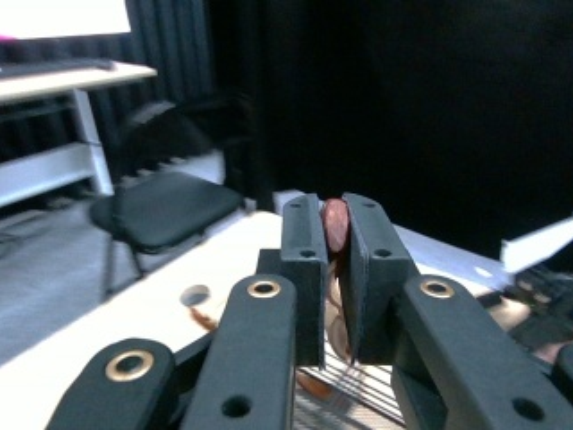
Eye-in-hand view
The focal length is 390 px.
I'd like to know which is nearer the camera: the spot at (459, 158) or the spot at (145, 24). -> The spot at (459, 158)
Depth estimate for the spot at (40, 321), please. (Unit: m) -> 1.30 m
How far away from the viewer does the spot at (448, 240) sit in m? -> 1.31 m
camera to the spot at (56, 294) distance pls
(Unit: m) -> 1.42 m
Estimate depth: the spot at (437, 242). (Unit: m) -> 1.36 m
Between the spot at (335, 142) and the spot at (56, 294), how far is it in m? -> 1.17 m
